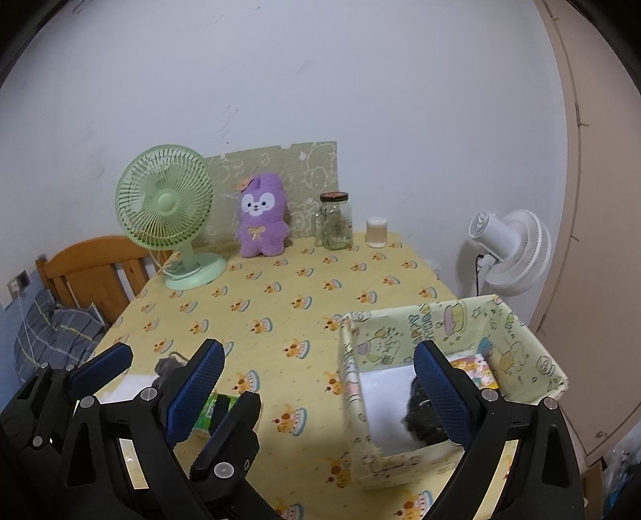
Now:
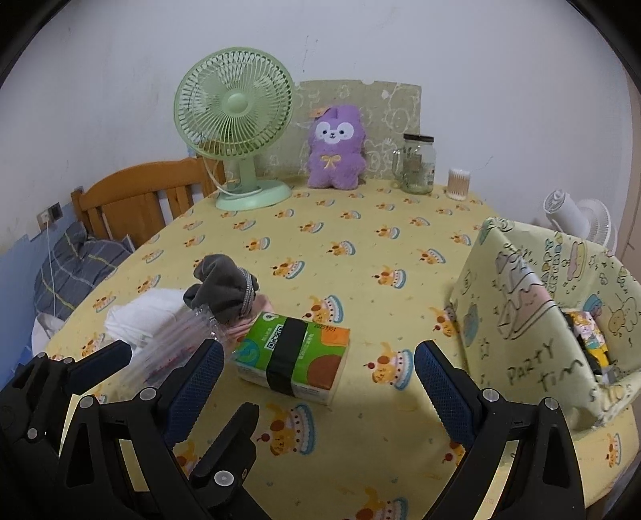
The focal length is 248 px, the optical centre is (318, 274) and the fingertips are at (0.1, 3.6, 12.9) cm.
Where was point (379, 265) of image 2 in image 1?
[289, 338]
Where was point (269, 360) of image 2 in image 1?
[209, 424]
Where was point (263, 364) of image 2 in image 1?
[206, 426]
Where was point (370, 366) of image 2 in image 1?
[276, 421]
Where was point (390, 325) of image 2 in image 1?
[292, 390]
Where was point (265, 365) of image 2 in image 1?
[207, 427]
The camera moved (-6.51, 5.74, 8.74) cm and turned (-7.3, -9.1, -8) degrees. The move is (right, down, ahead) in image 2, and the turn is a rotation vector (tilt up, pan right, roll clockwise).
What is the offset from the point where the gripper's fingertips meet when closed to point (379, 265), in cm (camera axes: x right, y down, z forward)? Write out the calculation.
In image 1: (289, 338)
Lens distortion: small
With the camera's turn undone = (289, 338) rotated by (7.3, 9.1, 8) degrees = (322, 303)
Shift in x = 322 - 379 = -57 px
Pixels from centre = 322 - 318 = 4 px
Depth = (focal length × move right - pixels from centre × move ahead) / shift = (248 × (-6.51) - 4 × 8.74) / (-57) = (-1614.48 - 34.96) / (-57) = -1649.44 / (-57) = 28.9 cm
Right of the camera = (x - centre x) × depth / focal length = (379 - 318) × 28.9 / 248 = 7.1 cm
Down from the camera = (y - centre y) × depth / focal length = (265 - 274) × 28.9 / 248 = -1.0 cm
From the fingertips = (right, down, depth) - fingertips = (7.1, -1.0, 28.9) - (0.1, 3.6, 12.9) = (7.0, -4.6, 16.0) cm
Between the fingers? no
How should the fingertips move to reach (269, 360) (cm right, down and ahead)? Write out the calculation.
In image 1: (209, 424)
Lens distortion: too large to triangulate
Estimated depth ≈ 15.1 cm
Right of the camera ≈ -3.2 cm
Down from the camera ≈ 5.6 cm
From the fingertips = (right, down, depth) - fingertips = (-3.2, 5.6, 15.1) - (0.1, 3.6, 12.9) = (-3.3, 2.0, 2.2) cm
Between the fingers? no
